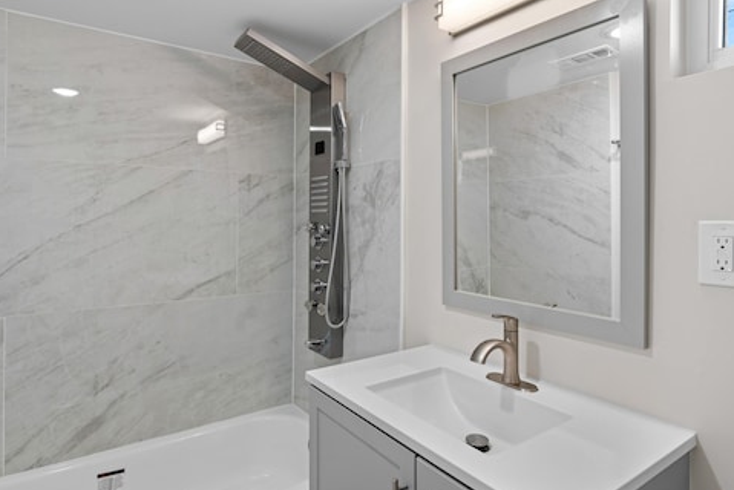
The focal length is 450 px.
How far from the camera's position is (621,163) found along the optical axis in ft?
3.55

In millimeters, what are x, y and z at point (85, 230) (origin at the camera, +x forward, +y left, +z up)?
(1924, 1212, 65)

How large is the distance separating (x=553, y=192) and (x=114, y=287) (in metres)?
1.84

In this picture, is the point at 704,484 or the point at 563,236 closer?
the point at 704,484

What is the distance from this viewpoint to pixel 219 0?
1688 millimetres

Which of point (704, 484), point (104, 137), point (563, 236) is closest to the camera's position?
point (704, 484)

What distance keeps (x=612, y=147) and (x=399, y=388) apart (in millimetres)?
869

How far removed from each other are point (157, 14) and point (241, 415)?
1.92 meters

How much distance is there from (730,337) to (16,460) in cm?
244

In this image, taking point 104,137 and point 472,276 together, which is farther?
point 104,137

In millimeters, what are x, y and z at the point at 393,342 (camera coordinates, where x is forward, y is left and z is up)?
(1825, -104, -388)

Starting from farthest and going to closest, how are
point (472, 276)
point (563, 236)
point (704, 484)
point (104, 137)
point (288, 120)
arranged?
point (288, 120) > point (104, 137) > point (472, 276) > point (563, 236) > point (704, 484)

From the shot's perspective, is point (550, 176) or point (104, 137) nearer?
point (550, 176)

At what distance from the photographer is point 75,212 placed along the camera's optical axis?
190 centimetres

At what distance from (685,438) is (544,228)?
0.58 metres

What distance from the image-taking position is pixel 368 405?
1.15m

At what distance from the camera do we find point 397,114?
175cm

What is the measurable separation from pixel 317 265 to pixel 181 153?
840mm

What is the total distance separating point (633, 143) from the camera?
1053 millimetres

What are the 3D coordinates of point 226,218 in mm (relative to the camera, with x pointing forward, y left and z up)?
(2254, 709, 138)

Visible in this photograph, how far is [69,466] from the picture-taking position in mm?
1904

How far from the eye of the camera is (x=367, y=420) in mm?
1128

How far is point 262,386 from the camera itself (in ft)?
7.93
